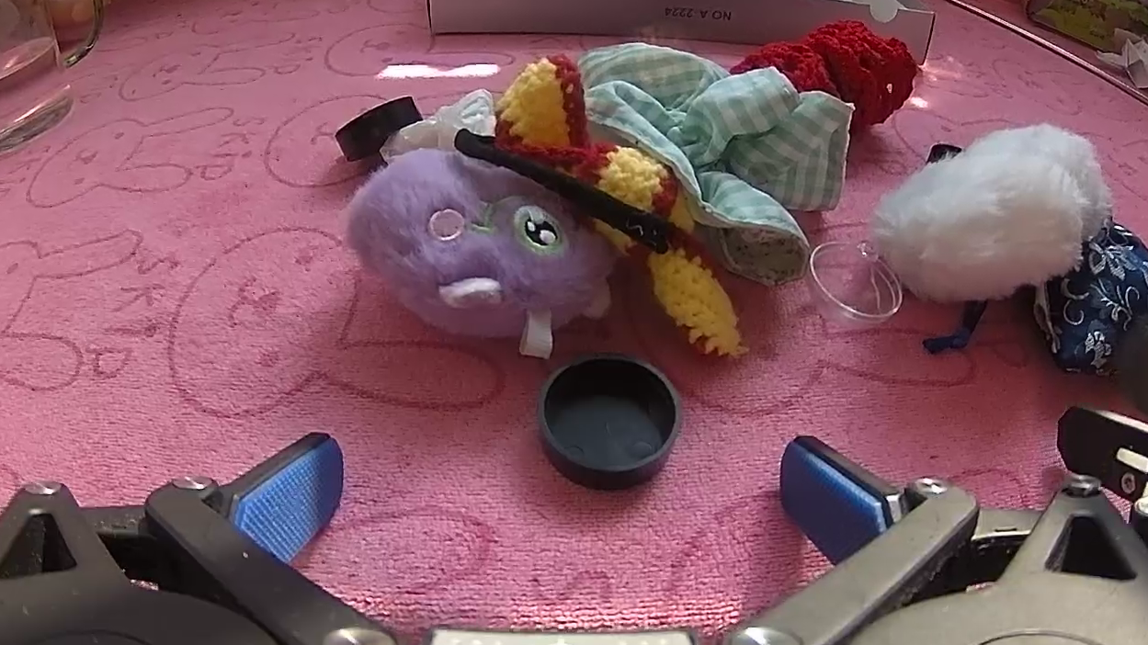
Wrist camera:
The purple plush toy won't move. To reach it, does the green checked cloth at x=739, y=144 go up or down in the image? down
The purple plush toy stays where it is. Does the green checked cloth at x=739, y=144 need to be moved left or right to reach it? left
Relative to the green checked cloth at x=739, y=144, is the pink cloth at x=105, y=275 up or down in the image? down
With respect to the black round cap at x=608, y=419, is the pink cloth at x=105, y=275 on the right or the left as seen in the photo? left
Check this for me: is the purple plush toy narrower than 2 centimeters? no
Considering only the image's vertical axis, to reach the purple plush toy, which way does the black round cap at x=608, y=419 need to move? up
